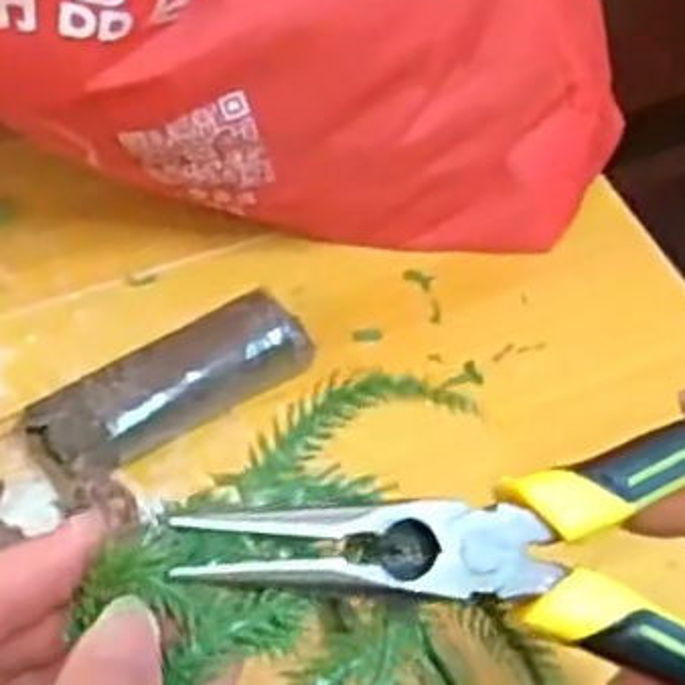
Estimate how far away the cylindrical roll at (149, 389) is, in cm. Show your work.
Opposite edges: (36, 459), (300, 321)
Actual span: about 11.7 cm
Apparent span = sqrt((300 - 36)^2 + (459 - 321)^2) = 298 px
Focal length: about 1220 px
Distance from the camera = focal length * actual span / apparent span = 1220 * 11.7 / 298 = 47.9 cm
